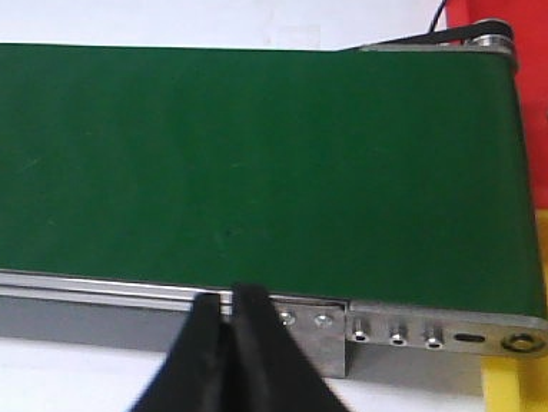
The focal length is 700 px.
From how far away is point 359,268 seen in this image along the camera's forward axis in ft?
0.982

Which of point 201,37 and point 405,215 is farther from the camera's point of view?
point 201,37

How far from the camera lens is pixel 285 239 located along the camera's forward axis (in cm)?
31.0

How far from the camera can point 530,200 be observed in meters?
0.318

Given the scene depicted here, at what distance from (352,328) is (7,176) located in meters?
0.180

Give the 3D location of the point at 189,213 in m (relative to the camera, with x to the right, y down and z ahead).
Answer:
(-0.039, 0.004, 0.321)

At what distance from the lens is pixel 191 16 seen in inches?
20.14

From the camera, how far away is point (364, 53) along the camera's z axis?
37.3cm

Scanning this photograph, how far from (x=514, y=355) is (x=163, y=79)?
0.703 feet

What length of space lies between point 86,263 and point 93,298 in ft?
0.052

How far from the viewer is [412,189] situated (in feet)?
1.056

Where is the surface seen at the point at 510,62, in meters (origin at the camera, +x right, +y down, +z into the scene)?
(0.120, -0.074, 0.367)

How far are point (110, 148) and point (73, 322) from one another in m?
0.094

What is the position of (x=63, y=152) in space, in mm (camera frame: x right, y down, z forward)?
(-106, -27, 347)

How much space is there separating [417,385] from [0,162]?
22.8 cm

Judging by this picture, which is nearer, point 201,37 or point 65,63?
point 65,63

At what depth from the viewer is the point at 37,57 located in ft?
1.277

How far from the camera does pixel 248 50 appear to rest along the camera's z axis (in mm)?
380

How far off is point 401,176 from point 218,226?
0.284 feet

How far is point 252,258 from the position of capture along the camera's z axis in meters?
0.305

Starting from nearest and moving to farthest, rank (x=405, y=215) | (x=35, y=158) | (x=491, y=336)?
(x=491, y=336)
(x=405, y=215)
(x=35, y=158)

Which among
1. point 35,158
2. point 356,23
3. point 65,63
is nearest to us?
point 35,158

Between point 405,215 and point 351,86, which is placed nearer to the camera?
point 405,215
